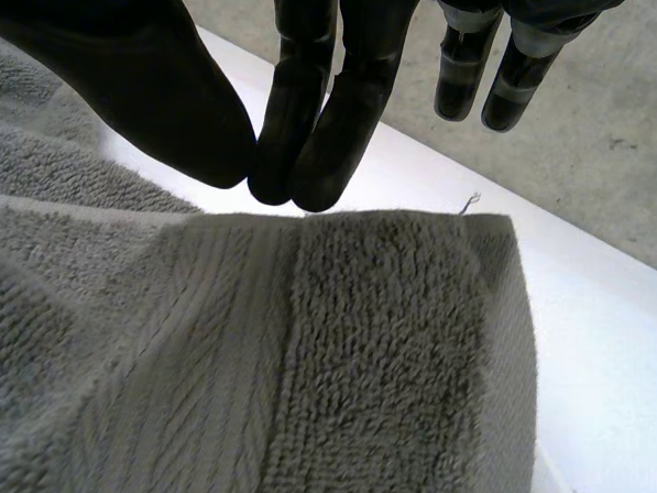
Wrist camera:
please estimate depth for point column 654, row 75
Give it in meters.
0.479 m
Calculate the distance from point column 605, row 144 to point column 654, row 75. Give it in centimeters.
8.1 cm
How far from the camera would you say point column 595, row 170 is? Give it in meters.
0.532 m
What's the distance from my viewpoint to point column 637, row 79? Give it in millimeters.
486 mm
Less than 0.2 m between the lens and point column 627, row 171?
Nope
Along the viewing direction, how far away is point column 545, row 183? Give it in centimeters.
56.2 cm
